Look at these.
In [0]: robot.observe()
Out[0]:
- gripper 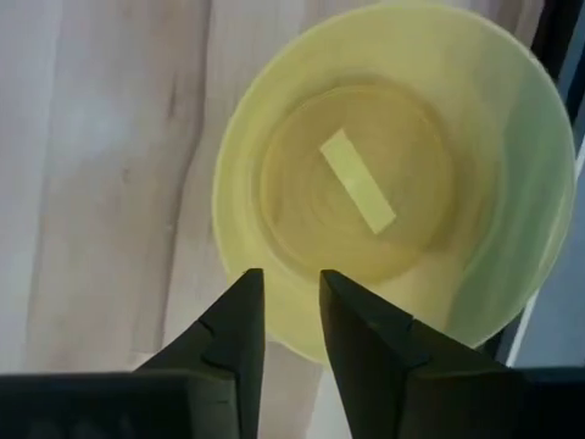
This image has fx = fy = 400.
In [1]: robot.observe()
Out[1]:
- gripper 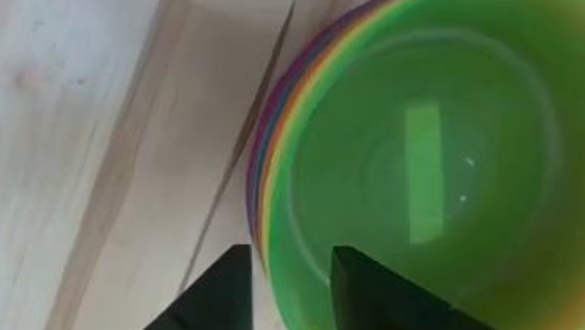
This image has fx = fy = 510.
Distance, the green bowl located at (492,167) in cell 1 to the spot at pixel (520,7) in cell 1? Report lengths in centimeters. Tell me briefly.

Looks like 5.7 cm.

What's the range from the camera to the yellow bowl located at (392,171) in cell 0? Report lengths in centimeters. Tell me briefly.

13.4 cm from the camera.

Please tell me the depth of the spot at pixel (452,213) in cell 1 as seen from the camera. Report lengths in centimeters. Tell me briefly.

Roughly 18.0 cm.

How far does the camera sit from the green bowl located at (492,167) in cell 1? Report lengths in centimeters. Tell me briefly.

I'd say 17.6 cm.

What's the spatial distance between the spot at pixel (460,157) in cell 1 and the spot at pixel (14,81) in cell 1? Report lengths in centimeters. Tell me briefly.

About 15.5 cm apart.

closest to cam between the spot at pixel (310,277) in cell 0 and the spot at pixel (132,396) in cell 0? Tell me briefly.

The spot at pixel (132,396) in cell 0 sits closer.

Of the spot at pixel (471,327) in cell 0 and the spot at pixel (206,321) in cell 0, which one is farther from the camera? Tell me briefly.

The spot at pixel (471,327) in cell 0 is the more distant one.

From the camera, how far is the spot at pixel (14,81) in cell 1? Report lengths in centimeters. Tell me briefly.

That's 16.7 cm.

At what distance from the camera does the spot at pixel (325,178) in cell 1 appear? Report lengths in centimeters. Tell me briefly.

The depth is 17.1 cm.

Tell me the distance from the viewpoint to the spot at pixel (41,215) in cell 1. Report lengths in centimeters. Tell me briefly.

I'd say 17.8 cm.

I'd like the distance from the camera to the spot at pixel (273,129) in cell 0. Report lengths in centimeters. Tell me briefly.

I'd say 12.6 cm.

